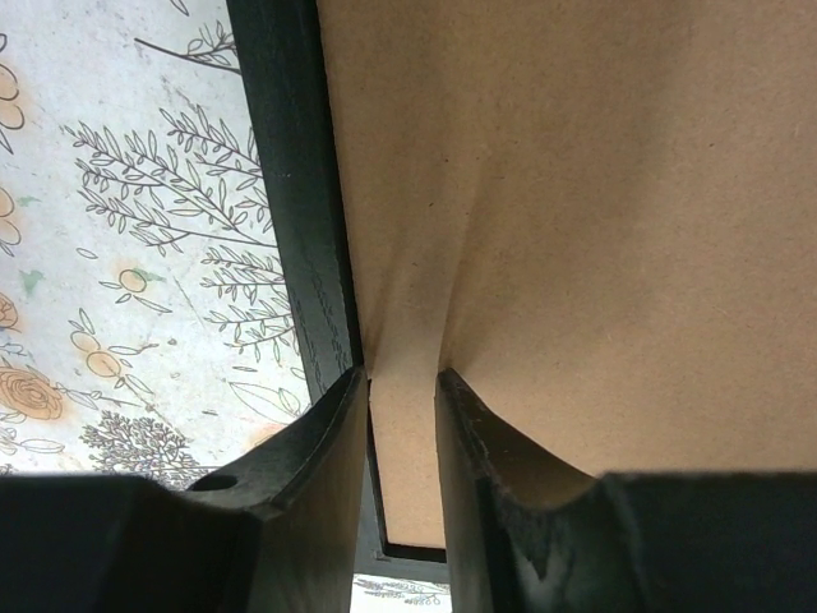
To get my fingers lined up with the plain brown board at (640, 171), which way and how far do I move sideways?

Right 2.0 inches

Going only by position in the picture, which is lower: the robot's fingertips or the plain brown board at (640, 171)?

The robot's fingertips

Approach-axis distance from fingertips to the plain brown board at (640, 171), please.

~0.6 inches

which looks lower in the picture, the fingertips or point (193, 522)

Point (193, 522)

